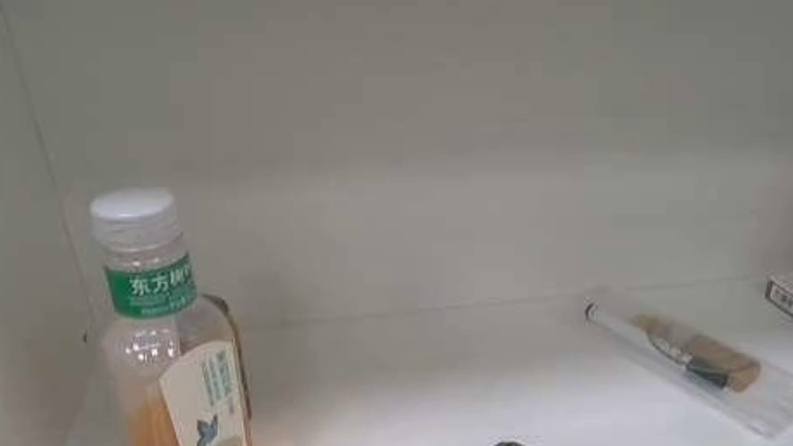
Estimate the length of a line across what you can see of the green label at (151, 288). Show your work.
Physical size ~ 2.3 cm
Edges: (148, 270), (156, 318)
Size in pixels = sqrt((156 - 148)**2 + (318 - 270)**2) = 49 px
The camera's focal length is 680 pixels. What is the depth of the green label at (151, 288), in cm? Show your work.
Distance from the camera = focal length * physical size / size in pixels = 680 * 2.3 / 49 = 31.9 cm
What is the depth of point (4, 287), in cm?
37.5
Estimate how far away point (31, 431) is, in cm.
38.5
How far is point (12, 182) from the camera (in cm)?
40.4
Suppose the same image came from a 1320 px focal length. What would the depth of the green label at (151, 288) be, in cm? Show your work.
Distance from the camera = focal length * physical size / size in pixels = 1320 * 2.3 / 49 = 62.0 cm
